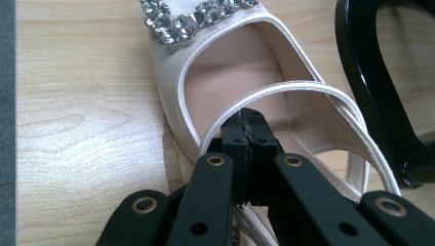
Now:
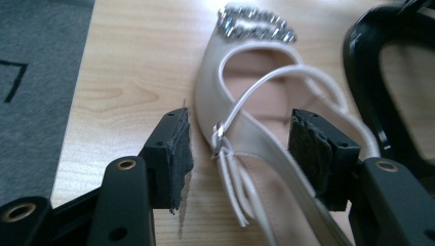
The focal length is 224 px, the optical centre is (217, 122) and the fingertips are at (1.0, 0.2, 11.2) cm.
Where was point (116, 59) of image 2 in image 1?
[66, 72]
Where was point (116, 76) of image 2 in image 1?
[70, 97]
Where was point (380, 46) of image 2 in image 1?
[375, 9]
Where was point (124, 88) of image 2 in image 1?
[85, 112]
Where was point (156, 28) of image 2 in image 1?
[112, 17]
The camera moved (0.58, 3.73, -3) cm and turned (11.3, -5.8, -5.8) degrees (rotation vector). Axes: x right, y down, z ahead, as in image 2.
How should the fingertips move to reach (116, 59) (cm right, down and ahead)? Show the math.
In image 1: (66, 72)
Lens distortion: small
With the camera's turn undone = (66, 72) rotated by (-11.3, 5.8, 5.8) degrees = (104, 106)
Disparity in y = 106 - 59 = 47 px
Pixels from centre = 106 - 122 = -16 px
Depth = (focal length * move down - pixels from centre * move ahead) / disparity = (224 * 3.73 - (-16) * (-3)) / 47 = (835.52 - 48) / 47 = 787.52 / 47 = 16.8 cm
Right of the camera = (x - centre x) * depth / focal length = (116 - 217) * 16.8 / 224 = -7.6 cm
Down from the camera = (y - centre y) * depth / focal length = (59 - 122) * 16.8 / 224 = -4.7 cm
From the fingertips = (right, down, depth) - fingertips = (-7.6, -4.7, 16.8) - (1.0, 0.2, 11.2) = (-8.6, -4.9, 5.6) cm
Between the fingers? no
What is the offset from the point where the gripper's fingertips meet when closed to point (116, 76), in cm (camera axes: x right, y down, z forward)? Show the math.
In image 1: (70, 97)
Lens distortion: small
With the camera's turn undone = (70, 97) rotated by (-11.3, 5.8, 5.8) degrees = (102, 129)
Disparity in y = 129 - 76 = 53 px
Pixels from centre = 129 - 122 = 7 px
Depth = (focal length * move down - pixels from centre * move ahead) / disparity = (224 * 3.73 - 7 * (-3)) / 53 = (835.52 - (-21)) / 53 = 856.52 / 53 = 16.2 cm
Right of the camera = (x - centre x) * depth / focal length = (116 - 217) * 16.2 / 224 = -7.3 cm
Down from the camera = (y - centre y) * depth / focal length = (76 - 122) * 16.2 / 224 = -3.3 cm
From the fingertips = (right, down, depth) - fingertips = (-7.3, -3.3, 16.2) - (1.0, 0.2, 11.2) = (-8.3, -3.5, 5.0) cm
Between the fingers? no
